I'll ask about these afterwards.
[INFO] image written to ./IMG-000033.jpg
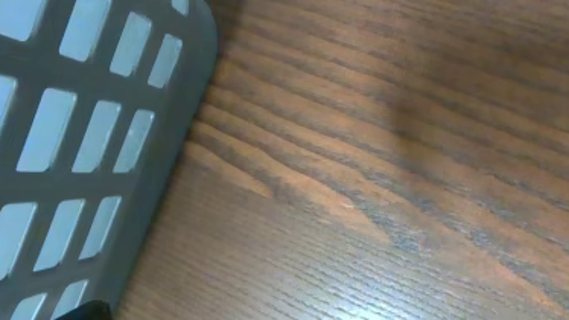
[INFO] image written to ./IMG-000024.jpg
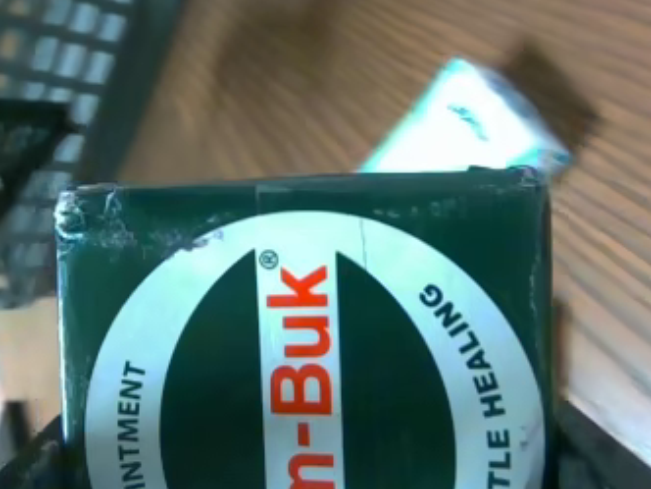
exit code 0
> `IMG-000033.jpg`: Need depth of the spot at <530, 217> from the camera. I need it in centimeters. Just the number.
19.0
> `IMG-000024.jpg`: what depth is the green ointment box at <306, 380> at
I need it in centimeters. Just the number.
7.5
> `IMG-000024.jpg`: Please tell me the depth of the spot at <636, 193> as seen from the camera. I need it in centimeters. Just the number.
21.3
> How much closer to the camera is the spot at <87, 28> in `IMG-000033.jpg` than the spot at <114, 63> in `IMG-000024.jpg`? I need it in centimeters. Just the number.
32.9
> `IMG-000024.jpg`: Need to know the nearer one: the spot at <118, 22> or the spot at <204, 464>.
spot at <204, 464>
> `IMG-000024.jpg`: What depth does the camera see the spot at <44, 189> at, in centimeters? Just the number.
50.4
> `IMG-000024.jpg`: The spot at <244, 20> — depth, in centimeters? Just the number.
41.8
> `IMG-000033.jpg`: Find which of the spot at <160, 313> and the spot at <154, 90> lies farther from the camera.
spot at <160, 313>
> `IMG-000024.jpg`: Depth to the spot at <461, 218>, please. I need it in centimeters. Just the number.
7.4
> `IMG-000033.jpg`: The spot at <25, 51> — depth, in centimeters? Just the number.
13.2
